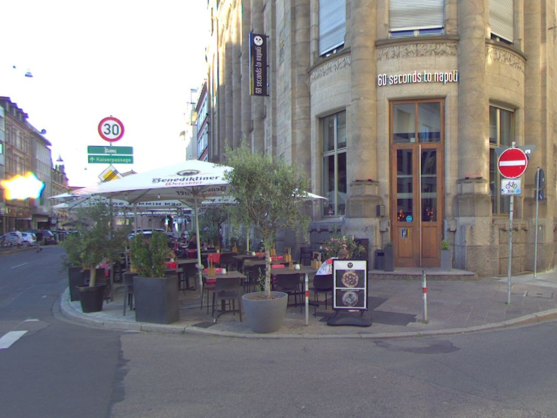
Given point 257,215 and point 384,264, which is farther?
point 384,264

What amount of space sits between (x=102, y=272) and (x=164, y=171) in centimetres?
381

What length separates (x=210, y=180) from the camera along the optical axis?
8570mm

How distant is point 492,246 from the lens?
42.4 feet

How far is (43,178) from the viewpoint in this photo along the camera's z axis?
80938mm

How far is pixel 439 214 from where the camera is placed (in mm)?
13755

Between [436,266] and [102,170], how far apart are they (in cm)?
949

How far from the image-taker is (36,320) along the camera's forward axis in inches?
366

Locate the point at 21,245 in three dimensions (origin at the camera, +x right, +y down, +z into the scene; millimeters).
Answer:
(-21578, 3023, 40989)

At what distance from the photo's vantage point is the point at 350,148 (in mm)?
14824

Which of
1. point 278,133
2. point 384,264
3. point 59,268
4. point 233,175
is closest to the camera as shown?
point 233,175

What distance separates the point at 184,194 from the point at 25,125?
73.2 m

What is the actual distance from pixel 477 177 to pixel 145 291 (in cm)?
980

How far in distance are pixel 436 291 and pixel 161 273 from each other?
6149 mm

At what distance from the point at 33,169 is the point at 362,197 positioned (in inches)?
2883

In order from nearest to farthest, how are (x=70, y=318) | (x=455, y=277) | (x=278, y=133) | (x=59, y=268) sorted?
1. (x=70, y=318)
2. (x=59, y=268)
3. (x=455, y=277)
4. (x=278, y=133)

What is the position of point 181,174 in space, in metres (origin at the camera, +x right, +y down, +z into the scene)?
(-1.82, -0.63, 8.97)

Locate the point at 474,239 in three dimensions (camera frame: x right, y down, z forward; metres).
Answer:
(5.75, 0.86, 12.87)

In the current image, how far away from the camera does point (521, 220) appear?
14.1m

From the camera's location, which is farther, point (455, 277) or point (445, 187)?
point (445, 187)

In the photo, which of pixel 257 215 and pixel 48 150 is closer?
pixel 257 215

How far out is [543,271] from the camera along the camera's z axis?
13.8 metres

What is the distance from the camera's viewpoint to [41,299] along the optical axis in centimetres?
1260
